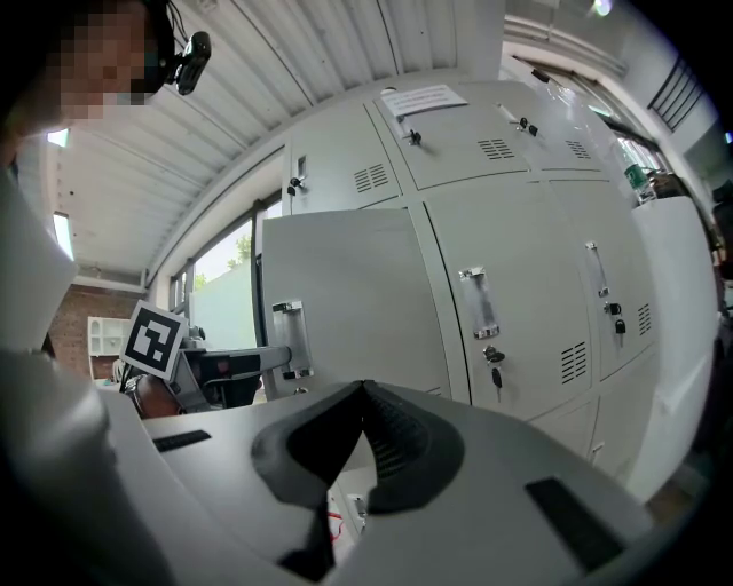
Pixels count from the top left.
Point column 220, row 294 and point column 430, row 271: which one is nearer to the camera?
point column 430, row 271
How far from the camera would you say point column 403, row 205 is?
29.8 cm
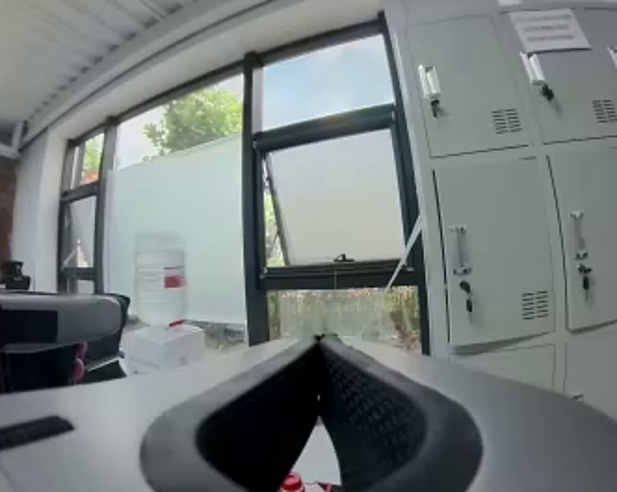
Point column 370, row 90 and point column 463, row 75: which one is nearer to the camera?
point column 463, row 75
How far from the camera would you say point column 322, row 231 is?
158.8 cm
